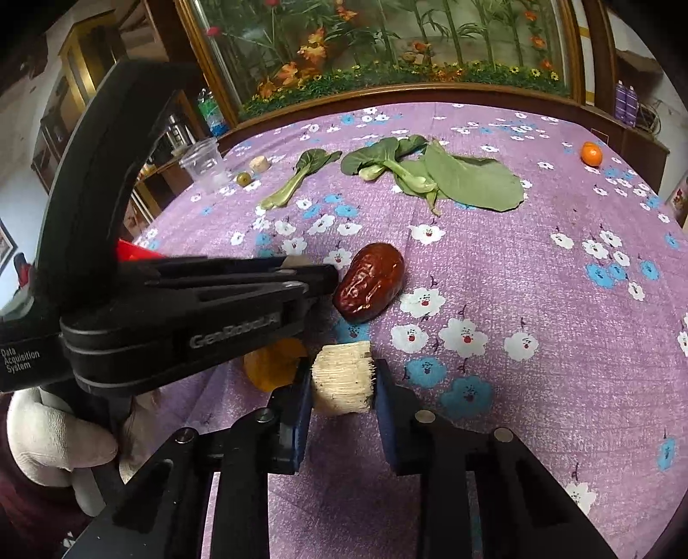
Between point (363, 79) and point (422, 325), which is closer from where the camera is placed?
point (422, 325)

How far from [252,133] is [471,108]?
3.909ft

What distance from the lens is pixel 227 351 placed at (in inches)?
2.93

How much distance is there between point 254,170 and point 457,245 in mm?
341

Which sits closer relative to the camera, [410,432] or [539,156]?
[410,432]

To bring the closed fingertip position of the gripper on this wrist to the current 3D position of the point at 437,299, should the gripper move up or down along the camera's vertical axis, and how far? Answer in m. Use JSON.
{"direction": "up", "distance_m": 0.035}

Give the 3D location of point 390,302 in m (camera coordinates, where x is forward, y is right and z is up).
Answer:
(0.157, 0.030, -0.003)

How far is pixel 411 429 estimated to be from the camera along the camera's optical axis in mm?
73

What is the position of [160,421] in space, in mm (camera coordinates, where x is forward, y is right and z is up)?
(140, -127, -88)

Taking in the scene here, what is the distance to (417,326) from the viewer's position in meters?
0.142

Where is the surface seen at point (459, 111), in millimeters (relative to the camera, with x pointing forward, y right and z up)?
(384, 234, 363)

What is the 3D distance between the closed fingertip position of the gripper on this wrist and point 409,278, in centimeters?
7.4

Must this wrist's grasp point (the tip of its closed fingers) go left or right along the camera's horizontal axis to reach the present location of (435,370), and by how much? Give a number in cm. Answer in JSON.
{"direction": "right", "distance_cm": 4.7}

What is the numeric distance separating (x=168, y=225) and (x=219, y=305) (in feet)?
1.301

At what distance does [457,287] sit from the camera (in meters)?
0.150

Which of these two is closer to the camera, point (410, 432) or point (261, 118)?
point (410, 432)

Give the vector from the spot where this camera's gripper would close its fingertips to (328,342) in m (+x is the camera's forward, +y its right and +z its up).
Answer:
(0.022, -0.008, 0.010)

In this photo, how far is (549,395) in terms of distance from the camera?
0.095 meters

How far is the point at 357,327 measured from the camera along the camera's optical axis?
0.503 feet

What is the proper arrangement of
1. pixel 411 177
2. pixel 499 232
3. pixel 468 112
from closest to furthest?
pixel 499 232, pixel 411 177, pixel 468 112

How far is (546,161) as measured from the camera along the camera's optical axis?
0.741 ft

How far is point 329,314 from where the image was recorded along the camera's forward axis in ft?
0.536

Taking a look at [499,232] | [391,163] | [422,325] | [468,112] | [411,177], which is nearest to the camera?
[422,325]

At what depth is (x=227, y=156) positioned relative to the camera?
52.3 centimetres

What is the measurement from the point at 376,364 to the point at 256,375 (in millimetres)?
60

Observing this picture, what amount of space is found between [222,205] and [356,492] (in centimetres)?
36.3

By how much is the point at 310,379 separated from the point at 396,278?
0.239 ft
